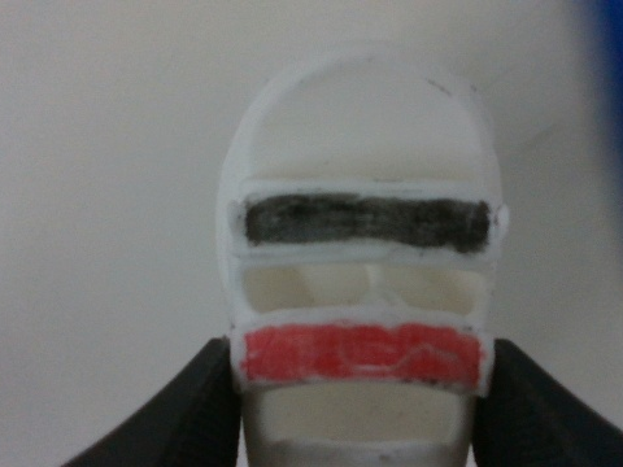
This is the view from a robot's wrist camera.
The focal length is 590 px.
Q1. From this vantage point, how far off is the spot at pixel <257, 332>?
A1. Around 9.6 cm

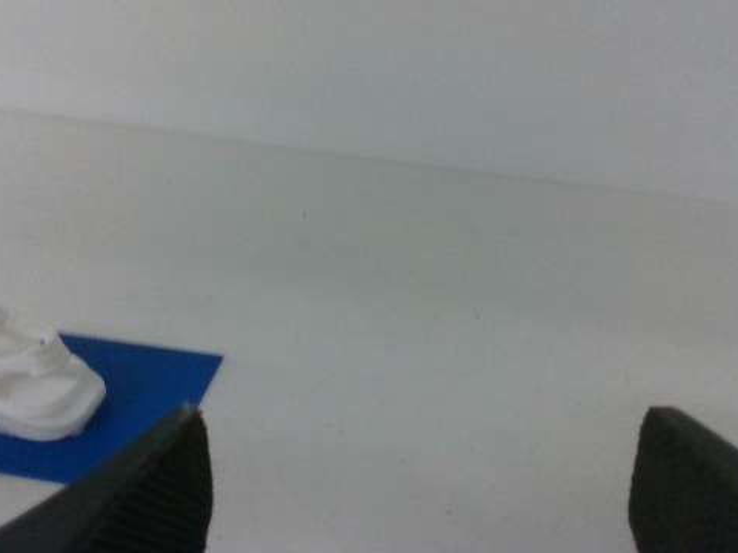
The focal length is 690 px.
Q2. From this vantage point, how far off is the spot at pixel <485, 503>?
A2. Around 33.1 cm

